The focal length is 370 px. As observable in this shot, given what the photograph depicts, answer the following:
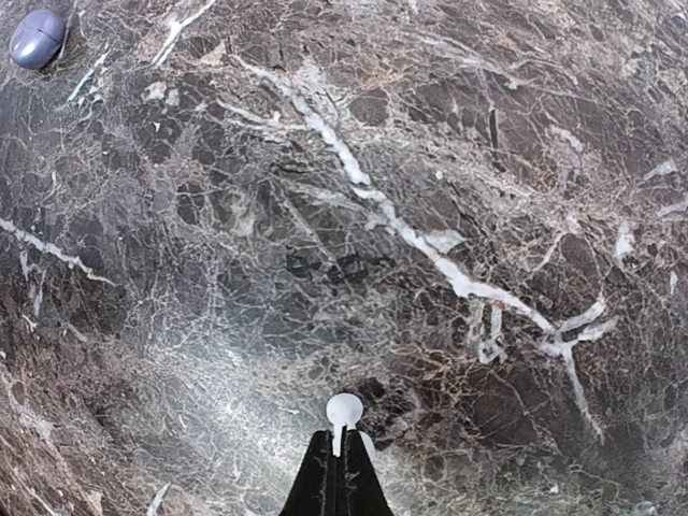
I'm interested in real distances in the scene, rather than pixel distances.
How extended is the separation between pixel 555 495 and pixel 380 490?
0.100m

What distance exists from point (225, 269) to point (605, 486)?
0.598 ft

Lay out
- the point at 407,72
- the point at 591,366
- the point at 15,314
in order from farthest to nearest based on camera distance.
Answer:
the point at 15,314 → the point at 407,72 → the point at 591,366

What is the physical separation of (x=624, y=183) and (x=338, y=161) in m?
0.118

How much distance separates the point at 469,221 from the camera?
0.126 meters

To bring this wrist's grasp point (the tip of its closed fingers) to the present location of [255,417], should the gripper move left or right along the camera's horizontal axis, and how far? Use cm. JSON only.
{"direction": "left", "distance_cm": 3.1}

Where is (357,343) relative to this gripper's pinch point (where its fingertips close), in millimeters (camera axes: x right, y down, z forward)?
(8, -22, 35)

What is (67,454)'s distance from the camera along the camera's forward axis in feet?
0.493

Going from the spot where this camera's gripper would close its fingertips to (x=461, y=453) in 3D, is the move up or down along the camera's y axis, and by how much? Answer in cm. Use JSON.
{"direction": "down", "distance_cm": 1.9}

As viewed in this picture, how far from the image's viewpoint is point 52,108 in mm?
180

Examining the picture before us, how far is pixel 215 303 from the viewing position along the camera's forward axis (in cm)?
14.1

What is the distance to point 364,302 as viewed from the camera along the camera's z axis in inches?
5.10

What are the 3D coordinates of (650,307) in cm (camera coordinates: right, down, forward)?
(12.5, 1.9, 10.7)

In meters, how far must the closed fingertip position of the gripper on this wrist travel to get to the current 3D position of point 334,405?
0.033

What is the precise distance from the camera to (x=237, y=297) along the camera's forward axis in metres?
0.139

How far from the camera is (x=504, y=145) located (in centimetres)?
12.6

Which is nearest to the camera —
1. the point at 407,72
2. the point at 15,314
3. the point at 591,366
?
the point at 591,366

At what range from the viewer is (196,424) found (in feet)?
0.449

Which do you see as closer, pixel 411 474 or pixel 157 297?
pixel 411 474

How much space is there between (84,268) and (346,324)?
13.5cm

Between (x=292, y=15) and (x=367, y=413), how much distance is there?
0.580ft

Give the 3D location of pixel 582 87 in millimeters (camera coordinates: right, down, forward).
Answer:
(106, -73, 121)

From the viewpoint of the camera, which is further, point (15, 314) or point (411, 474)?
point (15, 314)

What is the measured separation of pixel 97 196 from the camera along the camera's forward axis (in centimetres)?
16.0

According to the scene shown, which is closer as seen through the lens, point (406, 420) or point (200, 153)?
point (406, 420)

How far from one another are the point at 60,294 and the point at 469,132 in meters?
0.211

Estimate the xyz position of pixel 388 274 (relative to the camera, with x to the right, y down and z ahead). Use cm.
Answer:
(1.9, 0.5, 12.9)
